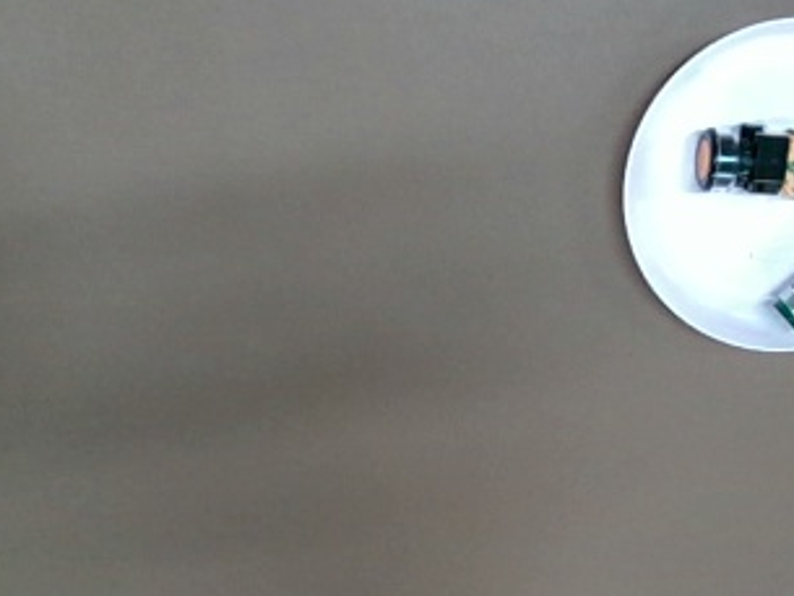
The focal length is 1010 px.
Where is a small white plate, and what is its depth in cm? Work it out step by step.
Location: (711, 251)
Opposite edges: (792, 19), (792, 350)
Size in the image = 350 − 19 = 331 px
Physical size ≈ 18.3 cm
Distance = focal length × physical size / size in the image = 1010 × 18.3 / 331 = 55.8 cm
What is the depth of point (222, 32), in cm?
54.9
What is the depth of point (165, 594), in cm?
64.3
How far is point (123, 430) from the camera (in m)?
0.612
